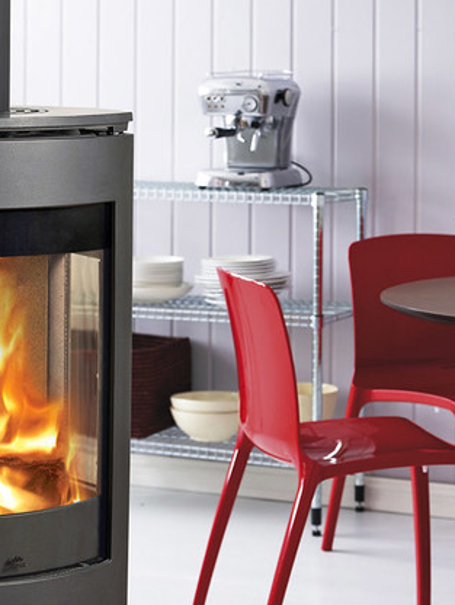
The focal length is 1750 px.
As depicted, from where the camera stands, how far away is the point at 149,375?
511cm

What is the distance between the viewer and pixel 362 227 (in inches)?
196

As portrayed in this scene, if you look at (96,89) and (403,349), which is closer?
(403,349)

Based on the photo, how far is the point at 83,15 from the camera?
17.6 ft

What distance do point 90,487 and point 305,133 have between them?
288 cm

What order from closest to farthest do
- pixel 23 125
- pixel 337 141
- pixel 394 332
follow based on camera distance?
pixel 23 125 < pixel 394 332 < pixel 337 141

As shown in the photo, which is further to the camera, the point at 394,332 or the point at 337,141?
the point at 337,141

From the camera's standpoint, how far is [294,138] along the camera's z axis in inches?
201

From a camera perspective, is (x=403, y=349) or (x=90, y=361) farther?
(x=403, y=349)

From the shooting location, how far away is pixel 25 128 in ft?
7.19

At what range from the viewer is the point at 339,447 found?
11.8 ft

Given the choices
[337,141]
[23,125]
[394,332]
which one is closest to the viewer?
[23,125]

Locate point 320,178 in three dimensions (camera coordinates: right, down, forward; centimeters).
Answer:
(27, -36, 510)

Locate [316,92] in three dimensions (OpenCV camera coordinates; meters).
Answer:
(0.26, -0.60, 5.08)

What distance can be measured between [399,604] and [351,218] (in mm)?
1407

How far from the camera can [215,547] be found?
12.7ft

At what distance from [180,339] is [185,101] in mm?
716

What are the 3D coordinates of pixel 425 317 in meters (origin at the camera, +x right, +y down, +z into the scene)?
(0.38, 0.03, 3.37)

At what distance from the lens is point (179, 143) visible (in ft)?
17.3

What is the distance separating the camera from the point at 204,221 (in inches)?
209

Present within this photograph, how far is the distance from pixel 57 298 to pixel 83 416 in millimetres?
167

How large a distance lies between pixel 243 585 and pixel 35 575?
2002mm

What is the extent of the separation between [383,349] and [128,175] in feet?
6.69
